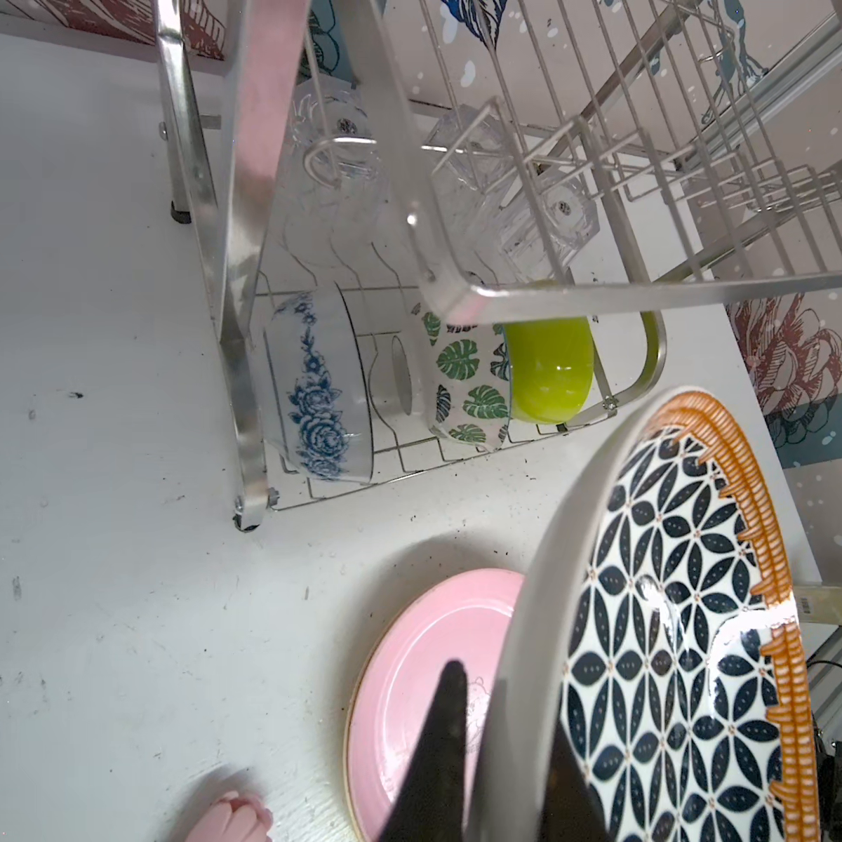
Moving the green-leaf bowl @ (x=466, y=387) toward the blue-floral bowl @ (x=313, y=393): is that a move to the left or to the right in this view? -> Left
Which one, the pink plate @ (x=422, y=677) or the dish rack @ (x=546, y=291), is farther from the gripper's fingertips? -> The pink plate
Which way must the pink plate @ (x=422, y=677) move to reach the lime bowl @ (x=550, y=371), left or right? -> Right
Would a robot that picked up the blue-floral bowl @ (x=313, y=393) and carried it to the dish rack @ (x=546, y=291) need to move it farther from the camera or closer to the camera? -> Closer
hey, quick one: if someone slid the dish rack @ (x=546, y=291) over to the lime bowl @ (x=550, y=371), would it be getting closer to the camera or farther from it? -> Farther
